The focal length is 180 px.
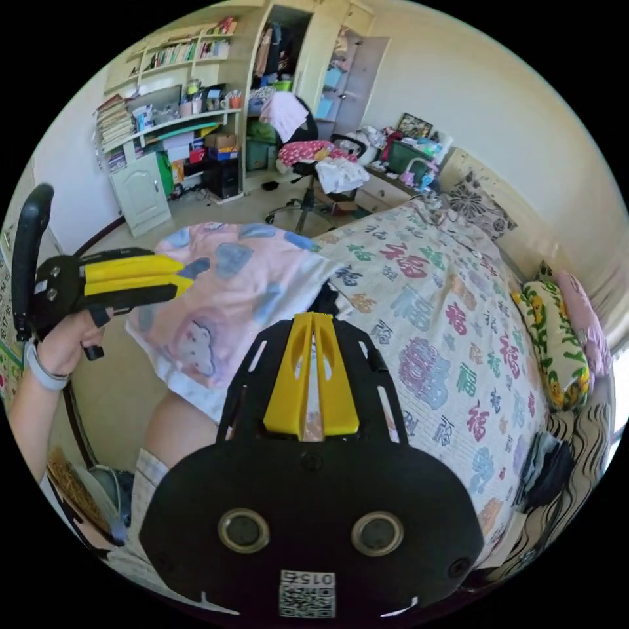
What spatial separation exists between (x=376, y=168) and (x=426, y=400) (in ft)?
5.801

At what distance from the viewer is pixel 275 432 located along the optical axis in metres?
0.058

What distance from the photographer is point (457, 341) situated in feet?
1.497

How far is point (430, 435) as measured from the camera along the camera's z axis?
12.12 inches

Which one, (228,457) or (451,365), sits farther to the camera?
(451,365)

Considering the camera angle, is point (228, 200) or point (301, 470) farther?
point (228, 200)

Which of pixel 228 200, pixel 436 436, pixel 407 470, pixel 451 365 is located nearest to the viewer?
pixel 407 470

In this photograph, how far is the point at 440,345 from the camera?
436 millimetres

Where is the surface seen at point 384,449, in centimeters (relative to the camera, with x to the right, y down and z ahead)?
(2.1, 4.0, 4.6)

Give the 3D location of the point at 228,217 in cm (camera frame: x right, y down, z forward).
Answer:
(-71.3, -82.6, 128.2)

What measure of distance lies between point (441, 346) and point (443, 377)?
0.294 ft

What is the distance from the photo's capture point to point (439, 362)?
40.7 cm

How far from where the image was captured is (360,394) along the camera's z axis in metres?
0.069

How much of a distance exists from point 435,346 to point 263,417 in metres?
0.505

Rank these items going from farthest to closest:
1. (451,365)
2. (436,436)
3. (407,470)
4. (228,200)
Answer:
(228,200)
(451,365)
(436,436)
(407,470)

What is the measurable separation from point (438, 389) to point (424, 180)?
1585 mm

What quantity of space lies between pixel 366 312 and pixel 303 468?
427mm

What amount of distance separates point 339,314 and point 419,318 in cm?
26.8

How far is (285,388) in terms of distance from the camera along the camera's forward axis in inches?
2.84

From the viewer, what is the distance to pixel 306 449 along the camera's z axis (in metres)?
0.047

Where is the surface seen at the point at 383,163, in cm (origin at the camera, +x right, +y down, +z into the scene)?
(60.9, -138.1, 122.7)

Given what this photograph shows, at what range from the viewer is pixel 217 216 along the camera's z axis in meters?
1.283
